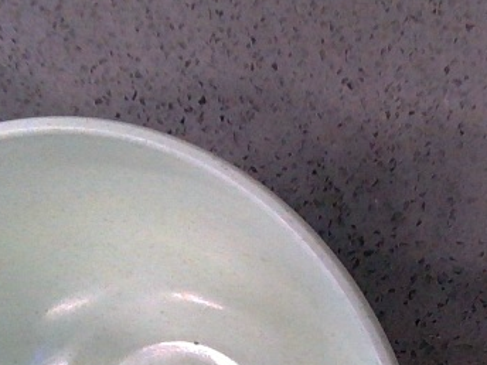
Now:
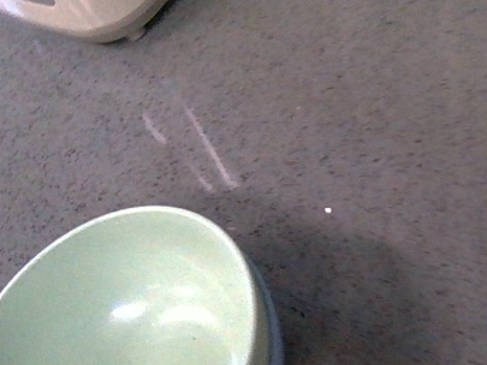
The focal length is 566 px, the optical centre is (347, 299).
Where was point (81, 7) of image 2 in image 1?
out of view
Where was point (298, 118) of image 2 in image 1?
out of view
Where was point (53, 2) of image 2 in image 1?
out of view
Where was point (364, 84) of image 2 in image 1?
out of view
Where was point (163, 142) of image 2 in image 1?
out of view
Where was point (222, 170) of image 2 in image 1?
out of view
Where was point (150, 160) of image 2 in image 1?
out of view
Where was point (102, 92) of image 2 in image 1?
out of view
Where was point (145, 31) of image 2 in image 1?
out of view
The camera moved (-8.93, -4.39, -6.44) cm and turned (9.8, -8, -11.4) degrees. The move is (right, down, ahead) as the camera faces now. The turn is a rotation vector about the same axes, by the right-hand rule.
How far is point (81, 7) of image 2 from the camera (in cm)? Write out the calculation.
Match in image 1: out of view, so can't triangulate
Depth by eye ~ 34.4 cm
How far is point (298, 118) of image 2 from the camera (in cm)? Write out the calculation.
Match in image 1: out of view, so can't triangulate
Depth by eye ~ 32.5 cm
